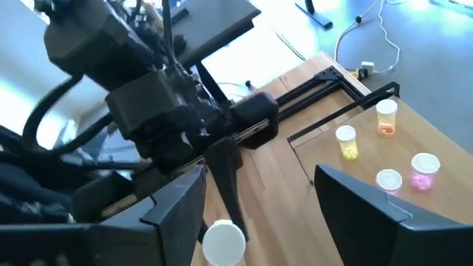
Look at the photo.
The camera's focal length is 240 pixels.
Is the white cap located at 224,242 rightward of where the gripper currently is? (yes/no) No.
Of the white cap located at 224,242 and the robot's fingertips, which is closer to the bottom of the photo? The white cap located at 224,242.
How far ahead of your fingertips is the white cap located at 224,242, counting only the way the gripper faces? ~1.8 centimeters.
